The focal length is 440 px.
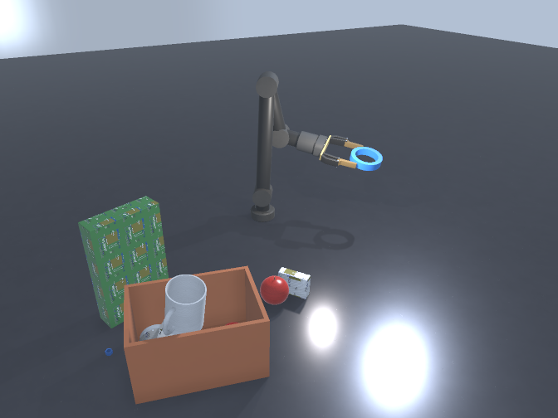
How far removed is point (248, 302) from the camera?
1098 millimetres

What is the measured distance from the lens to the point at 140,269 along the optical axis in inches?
44.72

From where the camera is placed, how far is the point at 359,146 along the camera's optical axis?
61.15 inches

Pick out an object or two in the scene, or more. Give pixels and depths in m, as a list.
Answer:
- box [123, 253]: 1.076 m
- mug [184, 313]: 0.911 m

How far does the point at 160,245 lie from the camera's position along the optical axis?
1.161 meters

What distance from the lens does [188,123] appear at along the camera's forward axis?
101.98 inches

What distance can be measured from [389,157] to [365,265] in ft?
3.007

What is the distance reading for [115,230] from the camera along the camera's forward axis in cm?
103.6

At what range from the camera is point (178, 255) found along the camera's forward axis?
142.6 centimetres

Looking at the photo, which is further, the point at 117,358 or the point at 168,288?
the point at 117,358

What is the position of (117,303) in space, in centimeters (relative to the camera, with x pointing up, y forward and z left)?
(-24.3, 111.6, 41.5)

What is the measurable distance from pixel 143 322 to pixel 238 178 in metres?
0.969

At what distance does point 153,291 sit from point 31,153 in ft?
5.130

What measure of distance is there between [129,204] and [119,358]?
0.377 metres

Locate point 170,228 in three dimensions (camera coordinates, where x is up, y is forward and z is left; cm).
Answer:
(-7.0, 156.8, 38.8)

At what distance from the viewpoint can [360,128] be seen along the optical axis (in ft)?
8.290

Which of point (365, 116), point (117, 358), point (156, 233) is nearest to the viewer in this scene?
point (117, 358)

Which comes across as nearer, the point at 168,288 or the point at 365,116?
the point at 168,288
